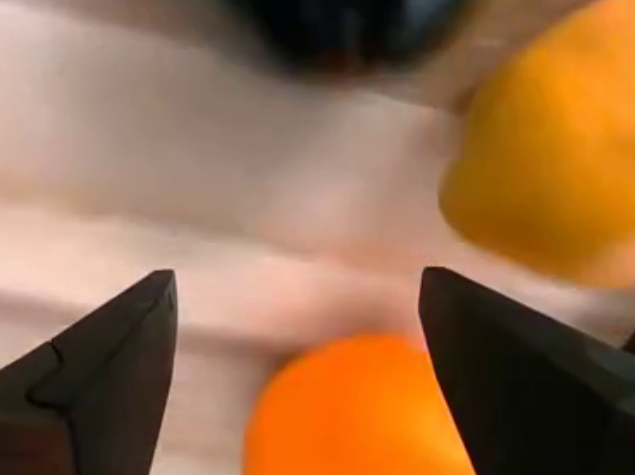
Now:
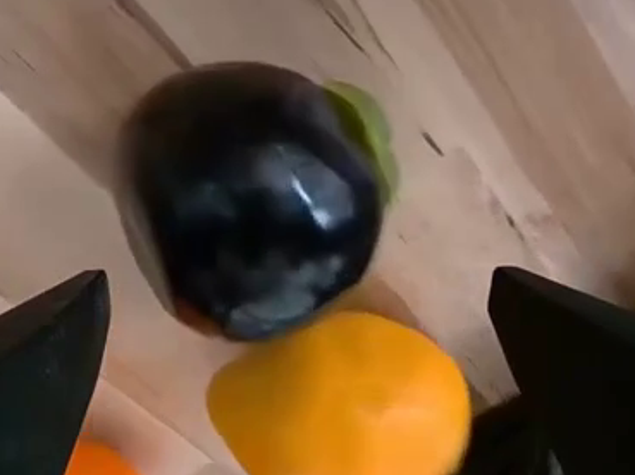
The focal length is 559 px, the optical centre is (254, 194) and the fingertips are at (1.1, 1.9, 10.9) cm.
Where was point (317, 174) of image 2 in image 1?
out of view
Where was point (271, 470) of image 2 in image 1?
[572, 253]
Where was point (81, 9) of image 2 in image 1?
out of view
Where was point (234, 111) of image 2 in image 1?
out of view
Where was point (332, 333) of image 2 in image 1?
[555, 47]
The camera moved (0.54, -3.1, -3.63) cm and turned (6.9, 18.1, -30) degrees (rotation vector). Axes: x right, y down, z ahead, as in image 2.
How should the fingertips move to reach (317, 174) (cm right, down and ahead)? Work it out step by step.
In image 1: out of view, so can't triangulate
Depth by eye ≈ 10.9 cm
Right of the camera = (x - centre x) × depth / focal length = (317 - 254) × 10.9 / 559 = 1.2 cm
Down from the camera = (y - centre y) × depth / focal length = (174 - 194) × 10.9 / 559 = -0.4 cm
From the fingertips = (right, down, depth) - fingertips = (1.2, -0.4, 10.9) - (1.1, 1.9, 10.9) = (0.1, -2.3, 0.0) cm
Between the fingers? no
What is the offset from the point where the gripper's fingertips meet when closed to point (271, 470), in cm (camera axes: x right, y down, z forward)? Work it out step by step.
In image 1: (572, 253)
Lens distortion: small
Corrected for the turn = (572, 253) rotated by (-6.9, -18.1, 30) degrees = (301, 409)
Shift in y = 409 - 470 = -61 px
Pixels from centre = 409 - 194 = 215 px
Depth = (focal length × move down - pixels from centre × move ahead) / shift = (559 × (-3.1) - 215 × (-3.63)) / (-61) = (-1732.9 - (-780.45)) / (-61) = -952.45 / (-61) = 15.6 cm
Right of the camera = (x - centre x) × depth / focal length = (271 - 254) × 15.6 / 559 = 0.5 cm
Down from the camera = (y - centre y) × depth / focal length = (470 - 194) × 15.6 / 559 = 7.7 cm
From the fingertips = (right, down, depth) - fingertips = (0.5, 7.7, 15.6) - (1.1, 1.9, 10.9) = (-0.6, 5.8, 4.7) cm
Between the fingers? no
